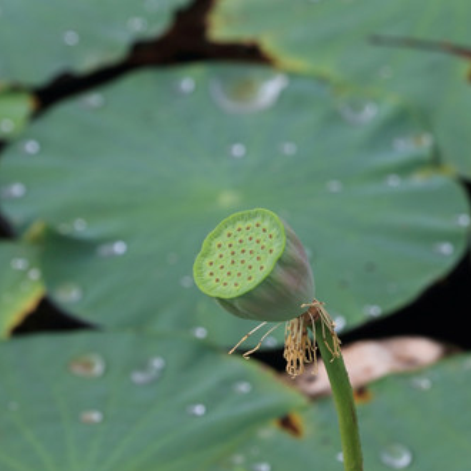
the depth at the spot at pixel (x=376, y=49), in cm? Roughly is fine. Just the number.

124

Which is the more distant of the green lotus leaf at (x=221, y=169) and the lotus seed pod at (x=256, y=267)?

green lotus leaf

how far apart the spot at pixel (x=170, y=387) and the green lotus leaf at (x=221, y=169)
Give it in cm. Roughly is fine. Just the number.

24

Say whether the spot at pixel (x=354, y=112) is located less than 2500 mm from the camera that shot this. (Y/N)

Y.

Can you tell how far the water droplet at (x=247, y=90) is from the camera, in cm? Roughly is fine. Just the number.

120

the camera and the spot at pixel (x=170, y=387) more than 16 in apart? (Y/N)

Y.

